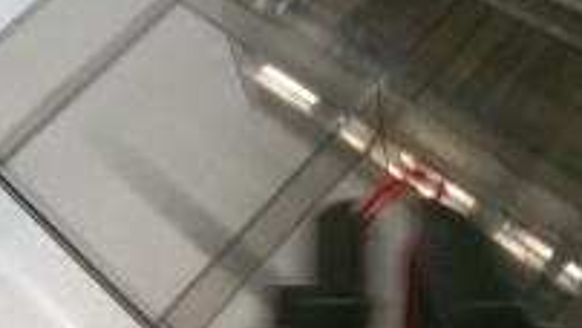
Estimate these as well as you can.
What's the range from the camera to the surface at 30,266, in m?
0.223 metres.

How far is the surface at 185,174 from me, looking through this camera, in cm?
23.3 centimetres.

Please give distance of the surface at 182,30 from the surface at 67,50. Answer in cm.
5.0 centimetres.

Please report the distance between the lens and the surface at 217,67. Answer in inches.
10.2 inches.

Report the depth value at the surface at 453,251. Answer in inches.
3.6 inches.

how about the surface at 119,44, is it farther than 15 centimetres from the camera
Yes.

